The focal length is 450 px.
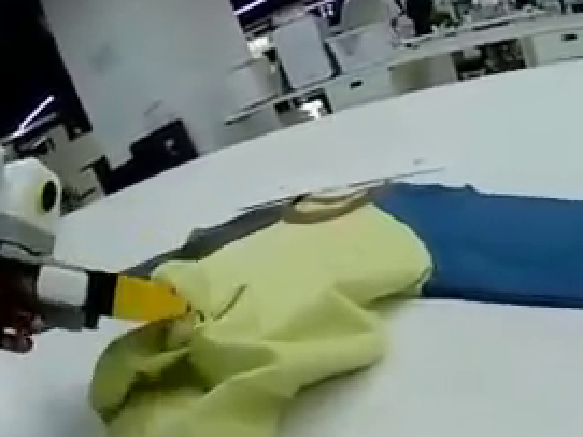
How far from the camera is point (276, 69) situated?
2.653 meters

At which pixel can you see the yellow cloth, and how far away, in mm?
(257, 349), 230 mm

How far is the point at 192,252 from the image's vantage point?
518 millimetres

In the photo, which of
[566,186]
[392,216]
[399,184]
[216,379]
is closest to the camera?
[216,379]

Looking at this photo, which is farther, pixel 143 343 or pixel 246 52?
pixel 246 52

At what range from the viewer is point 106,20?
276.0cm

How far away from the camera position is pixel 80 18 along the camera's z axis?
2.841m

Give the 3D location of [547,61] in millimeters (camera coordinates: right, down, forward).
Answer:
(1203, -798, 1848)

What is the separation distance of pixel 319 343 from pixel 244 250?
243 millimetres

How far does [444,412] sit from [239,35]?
11.587 feet

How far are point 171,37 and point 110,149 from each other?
930 mm

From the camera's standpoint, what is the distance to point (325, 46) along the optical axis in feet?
7.869

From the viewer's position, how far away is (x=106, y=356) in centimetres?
28.0

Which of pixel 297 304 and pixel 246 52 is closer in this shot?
pixel 297 304

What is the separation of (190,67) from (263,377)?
2998 millimetres

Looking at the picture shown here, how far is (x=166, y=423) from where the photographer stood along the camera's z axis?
218 millimetres

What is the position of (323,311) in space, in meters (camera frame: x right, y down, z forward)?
(0.018, 0.052, 0.251)

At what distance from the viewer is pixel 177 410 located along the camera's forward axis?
24.3cm
